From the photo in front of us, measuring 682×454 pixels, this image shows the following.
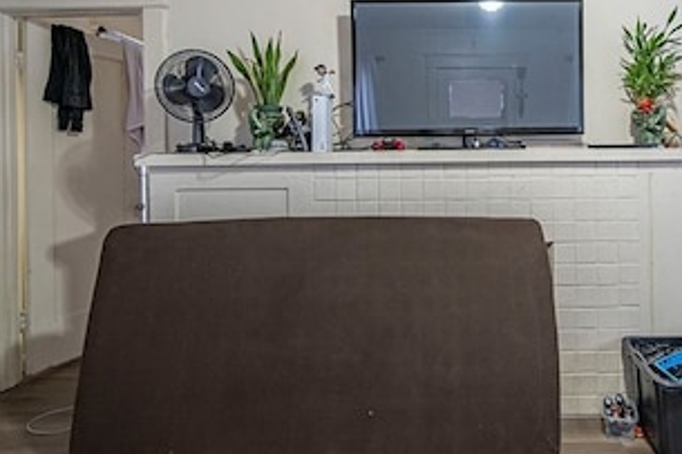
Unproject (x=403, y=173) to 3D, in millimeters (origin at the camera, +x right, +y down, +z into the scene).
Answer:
(306, -255, 2785)

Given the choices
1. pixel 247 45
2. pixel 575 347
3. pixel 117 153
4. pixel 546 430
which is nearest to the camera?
pixel 546 430

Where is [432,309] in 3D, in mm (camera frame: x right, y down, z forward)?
(364, 304, 2318)

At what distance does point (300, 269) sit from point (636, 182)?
60.0 inches

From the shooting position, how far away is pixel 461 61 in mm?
2823

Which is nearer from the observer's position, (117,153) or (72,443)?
(72,443)

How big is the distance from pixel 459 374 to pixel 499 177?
919 millimetres

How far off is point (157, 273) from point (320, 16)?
148cm

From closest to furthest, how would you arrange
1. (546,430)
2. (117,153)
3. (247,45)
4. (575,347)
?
1. (546,430)
2. (575,347)
3. (247,45)
4. (117,153)

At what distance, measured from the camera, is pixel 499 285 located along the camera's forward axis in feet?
7.51

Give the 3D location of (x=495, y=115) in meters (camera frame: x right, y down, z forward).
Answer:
(0.76, -0.55, 2.84)

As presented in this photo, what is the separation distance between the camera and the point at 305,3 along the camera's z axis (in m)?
3.11

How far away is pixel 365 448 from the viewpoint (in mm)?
2303

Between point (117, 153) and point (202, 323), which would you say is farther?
point (117, 153)

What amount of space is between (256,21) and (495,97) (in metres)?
1.31

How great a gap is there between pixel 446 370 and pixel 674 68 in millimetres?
1937

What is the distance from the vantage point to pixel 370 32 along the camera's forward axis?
2.90 meters

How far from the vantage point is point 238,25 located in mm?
3195

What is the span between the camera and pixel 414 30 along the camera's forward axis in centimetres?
285

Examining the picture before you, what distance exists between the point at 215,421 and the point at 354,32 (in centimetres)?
178

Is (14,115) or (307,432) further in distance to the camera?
(14,115)

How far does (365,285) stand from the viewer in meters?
2.40

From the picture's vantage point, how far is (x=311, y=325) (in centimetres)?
240
